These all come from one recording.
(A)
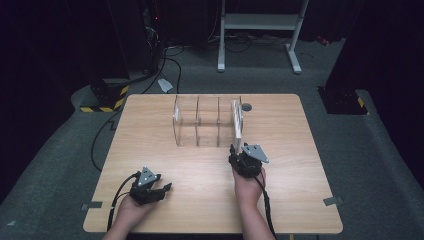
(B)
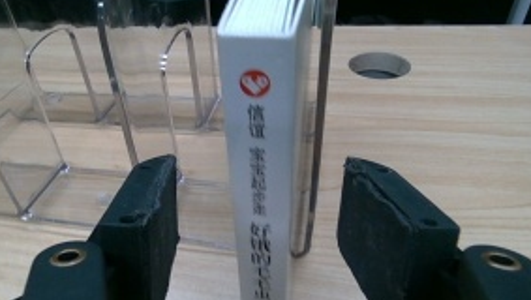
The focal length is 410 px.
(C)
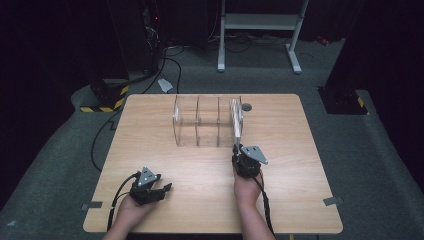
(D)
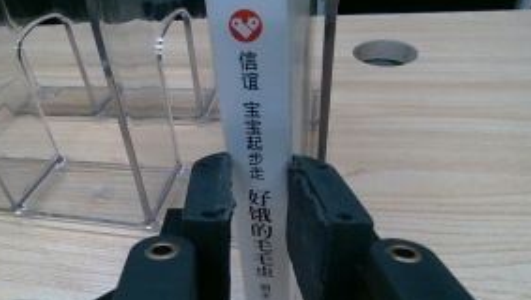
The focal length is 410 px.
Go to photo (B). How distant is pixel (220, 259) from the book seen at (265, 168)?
110mm
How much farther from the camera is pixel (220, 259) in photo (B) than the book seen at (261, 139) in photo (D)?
104mm
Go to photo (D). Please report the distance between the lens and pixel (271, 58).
86mm
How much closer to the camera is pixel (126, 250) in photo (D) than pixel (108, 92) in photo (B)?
96mm
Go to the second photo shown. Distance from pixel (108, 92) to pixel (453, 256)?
267mm
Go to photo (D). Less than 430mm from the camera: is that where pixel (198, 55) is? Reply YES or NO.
YES
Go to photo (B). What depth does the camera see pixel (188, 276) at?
192mm
